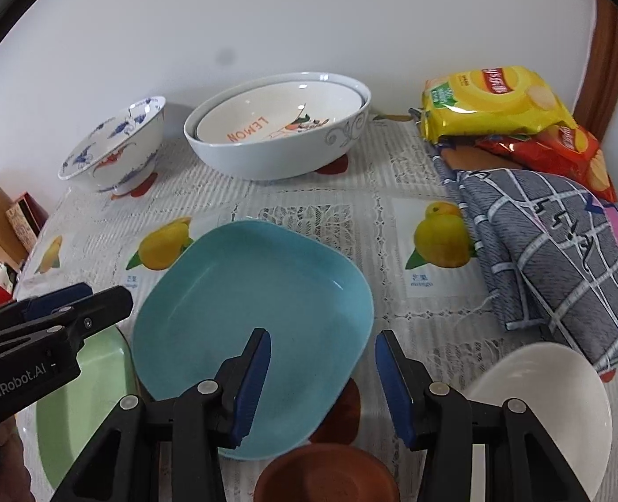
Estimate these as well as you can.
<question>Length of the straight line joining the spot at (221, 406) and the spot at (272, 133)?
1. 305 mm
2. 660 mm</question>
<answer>1.</answer>
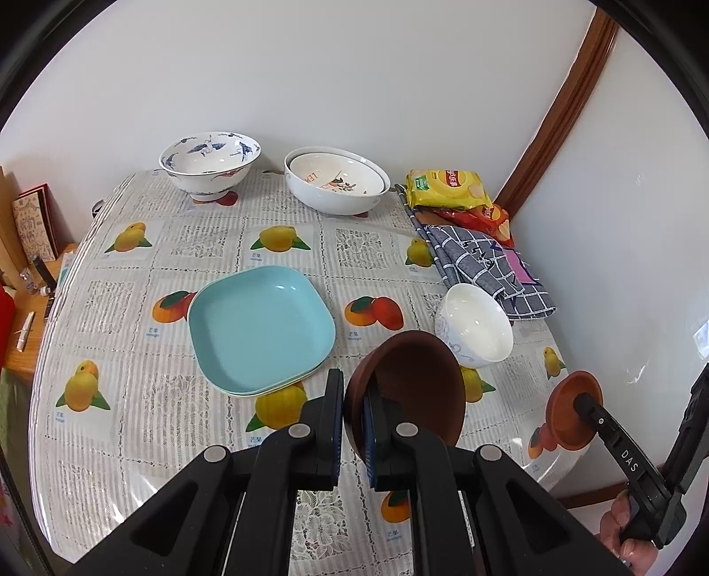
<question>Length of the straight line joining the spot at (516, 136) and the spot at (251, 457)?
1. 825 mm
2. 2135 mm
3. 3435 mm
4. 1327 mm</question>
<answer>1.</answer>
